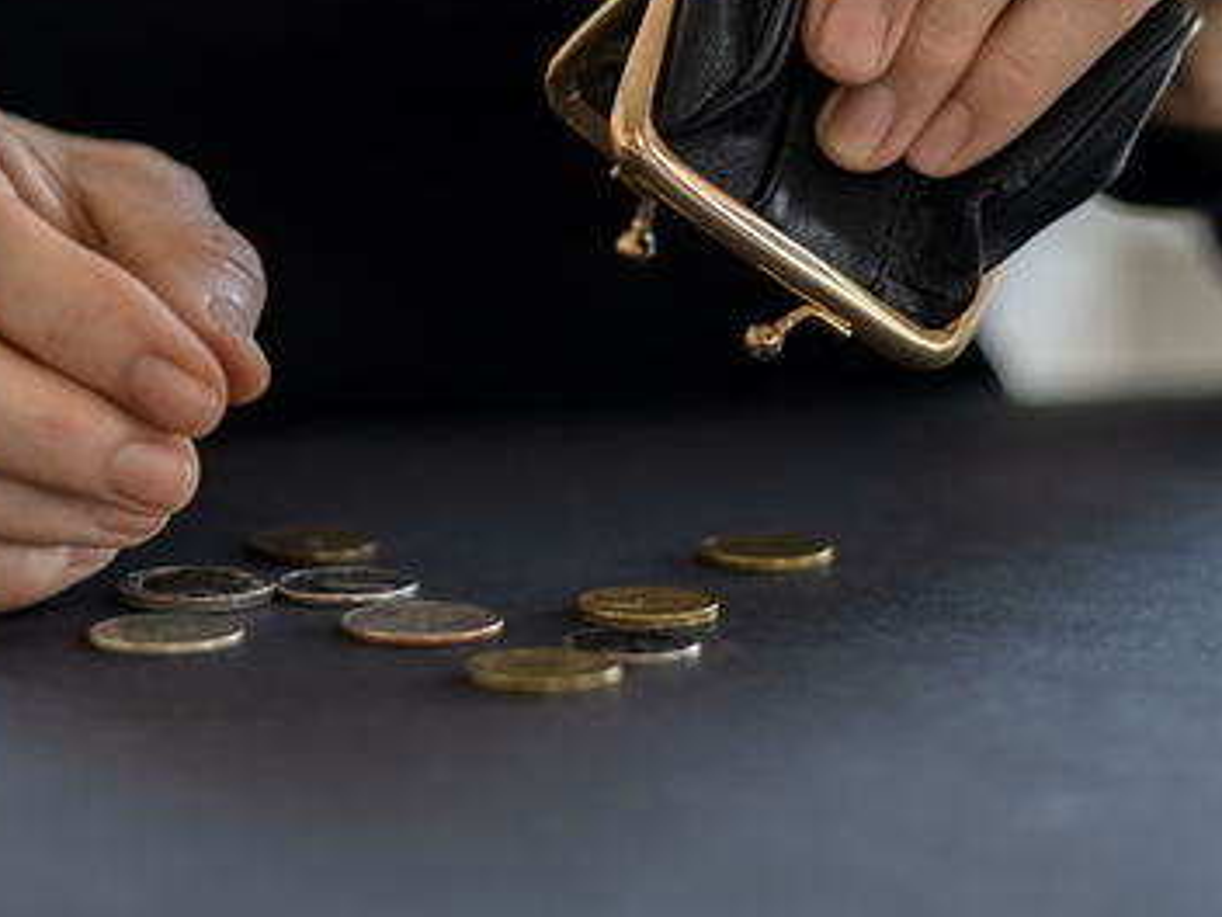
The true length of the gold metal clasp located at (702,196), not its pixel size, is 7.5 cm.
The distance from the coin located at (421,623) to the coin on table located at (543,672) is 3.2 cm.
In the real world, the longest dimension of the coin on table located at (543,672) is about 2.1 cm.
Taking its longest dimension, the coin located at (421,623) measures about 2.4 cm.
